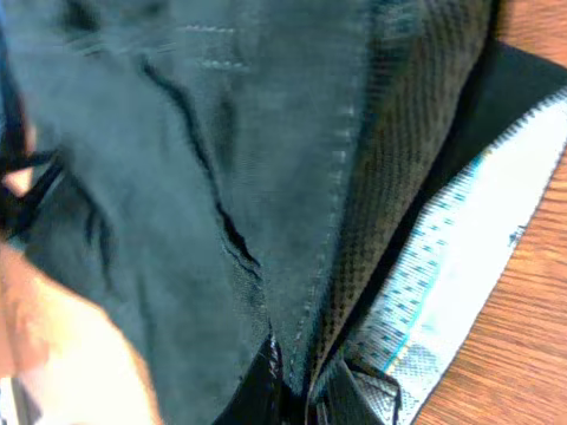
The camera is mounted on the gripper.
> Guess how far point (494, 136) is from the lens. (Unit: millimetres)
~122 mm.
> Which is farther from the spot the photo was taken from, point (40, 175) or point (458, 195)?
Point (40, 175).
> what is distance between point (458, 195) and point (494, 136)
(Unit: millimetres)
~23 mm.
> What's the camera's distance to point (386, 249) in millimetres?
~148 mm.
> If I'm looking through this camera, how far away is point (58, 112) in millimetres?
~381 mm.
